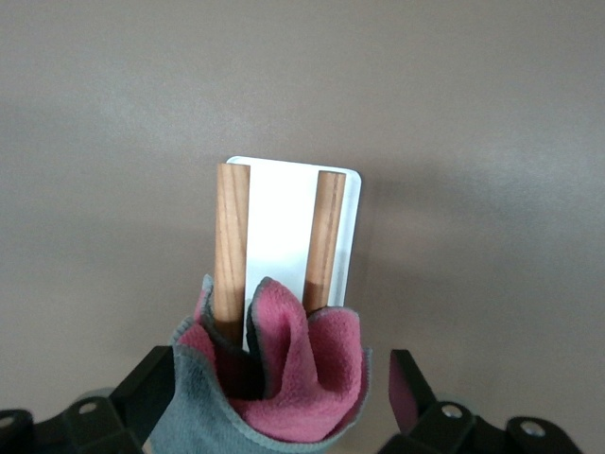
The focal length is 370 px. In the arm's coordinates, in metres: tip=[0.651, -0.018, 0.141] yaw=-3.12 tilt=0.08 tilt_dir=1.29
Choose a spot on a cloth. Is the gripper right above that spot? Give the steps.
Cloth: at (283, 377)
Spot straight below the gripper: (282, 369)
Error right in the image ≈ 0.001 m
Error up in the image ≈ 0.002 m
Image right, in the arm's axes = (cos(yaw), sin(yaw)) = (cos(-3.12), sin(-3.12)) = (-1.000, -0.022)
Image up, in the arm's axes = (-sin(yaw), cos(yaw)) = (0.022, -1.000)
Move = error right × image right + error up × image up = 0.001 × (-1.000, -0.022) + 0.002 × (0.022, -1.000) = (-0.001, -0.002) m
New position = tip + move = (0.651, -0.018) + (-0.001, -0.002) = (0.650, -0.020) m
Length of the move = √((-0.001)² + (-0.002)²) = 0.002 m
Lined up (within 0.02 m)? 0.002 < 0.02, so yes
